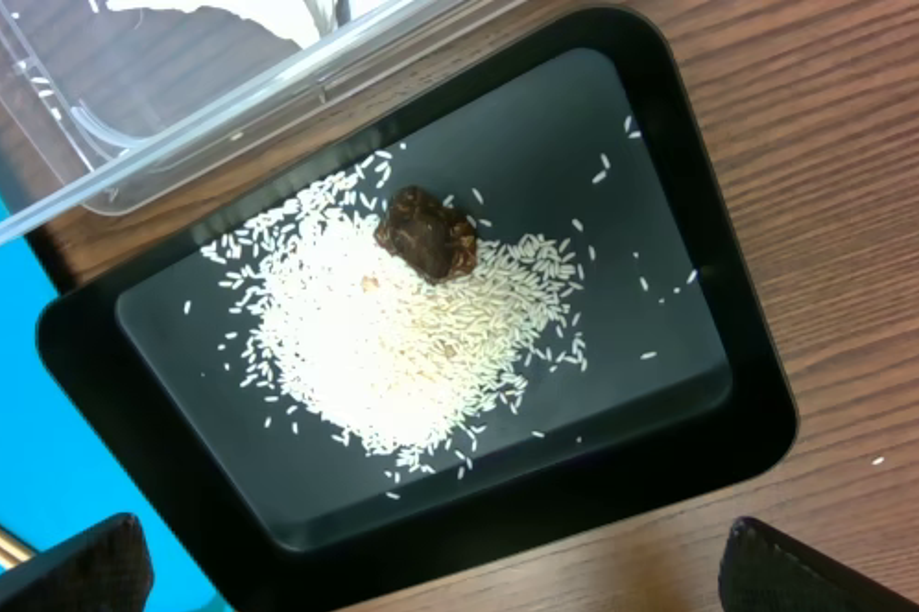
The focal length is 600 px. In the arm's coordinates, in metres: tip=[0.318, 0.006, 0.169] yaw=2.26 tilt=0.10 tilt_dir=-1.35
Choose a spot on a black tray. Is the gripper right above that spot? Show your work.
Black tray: at (266, 496)
Where the gripper would land: (470, 265)
Gap right in the image ~ -0.106 m
Gap up in the image ~ -0.133 m
Image right, in the arm's axes = (cos(yaw), sin(yaw)) = (cos(2.26), sin(2.26)) = (-0.636, 0.772)
Image up, in the arm's axes = (-sin(yaw), cos(yaw)) = (-0.772, -0.636)
Move = gap right * image right + gap up * image up = -0.106 * (-0.636, 0.772) + (-0.133) * (-0.772, -0.636) = (0.170, 0.003) m
Target = tip + move = (0.318, 0.006) + (0.170, 0.003) = (0.488, 0.009) m
Length of the move = sqrt(0.170**2 + 0.003**2) = 0.170 m
Lined up (within 0.02 m)? 0.170 >= 0.02, so no
